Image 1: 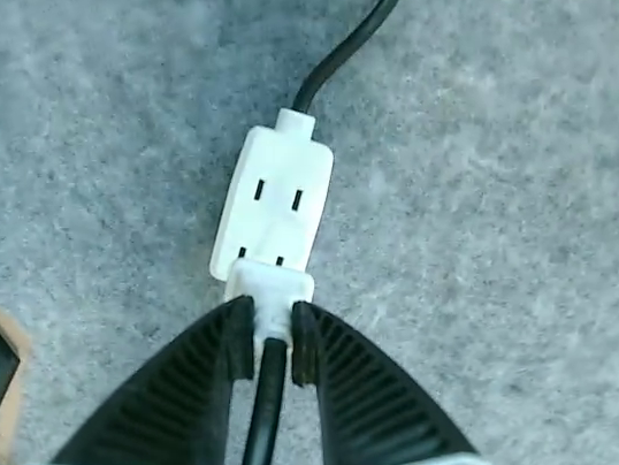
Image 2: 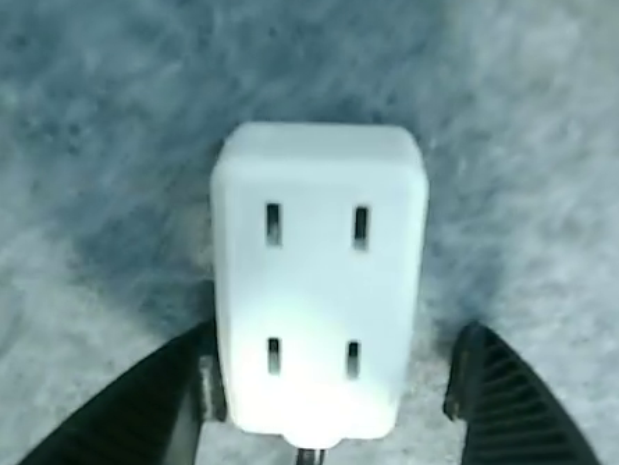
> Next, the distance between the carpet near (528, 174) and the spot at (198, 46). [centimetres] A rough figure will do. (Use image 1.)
12
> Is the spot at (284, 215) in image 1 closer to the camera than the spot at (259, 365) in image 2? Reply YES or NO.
NO
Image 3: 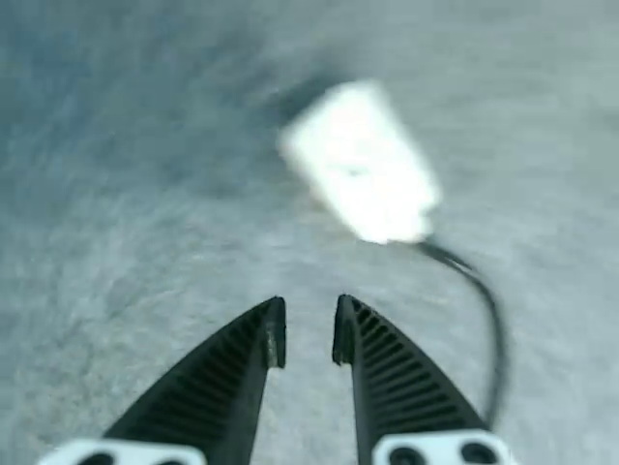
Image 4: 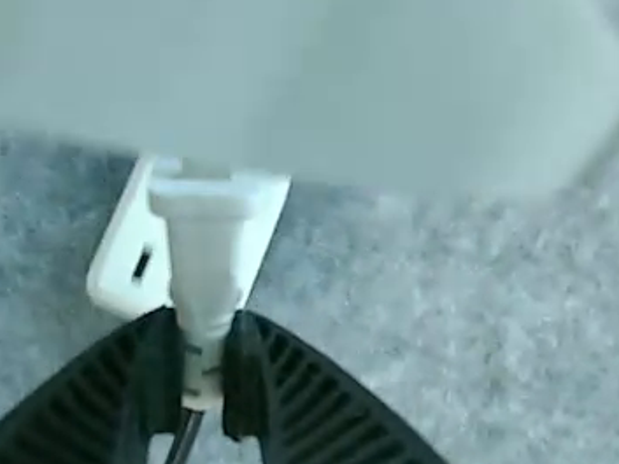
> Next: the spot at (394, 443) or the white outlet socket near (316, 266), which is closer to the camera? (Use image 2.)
white outlet socket near (316, 266)
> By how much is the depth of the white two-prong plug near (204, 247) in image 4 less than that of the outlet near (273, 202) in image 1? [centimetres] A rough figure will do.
5
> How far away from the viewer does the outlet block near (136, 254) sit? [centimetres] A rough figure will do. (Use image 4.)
16
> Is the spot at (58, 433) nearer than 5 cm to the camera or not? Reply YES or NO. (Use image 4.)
NO
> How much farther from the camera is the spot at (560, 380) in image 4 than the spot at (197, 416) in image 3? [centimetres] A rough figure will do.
10
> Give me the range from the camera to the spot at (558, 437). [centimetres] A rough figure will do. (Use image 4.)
18
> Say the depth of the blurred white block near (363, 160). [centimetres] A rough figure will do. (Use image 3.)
16
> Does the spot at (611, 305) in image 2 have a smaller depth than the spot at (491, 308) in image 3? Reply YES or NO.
YES
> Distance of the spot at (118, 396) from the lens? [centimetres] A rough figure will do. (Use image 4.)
11
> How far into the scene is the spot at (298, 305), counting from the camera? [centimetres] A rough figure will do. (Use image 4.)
17
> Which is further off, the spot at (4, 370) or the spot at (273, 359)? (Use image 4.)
spot at (4, 370)
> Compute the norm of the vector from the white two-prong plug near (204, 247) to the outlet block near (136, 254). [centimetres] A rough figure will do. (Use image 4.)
5
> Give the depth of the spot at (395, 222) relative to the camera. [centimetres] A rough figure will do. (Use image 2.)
10
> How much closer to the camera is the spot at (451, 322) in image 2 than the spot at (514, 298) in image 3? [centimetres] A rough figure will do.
6
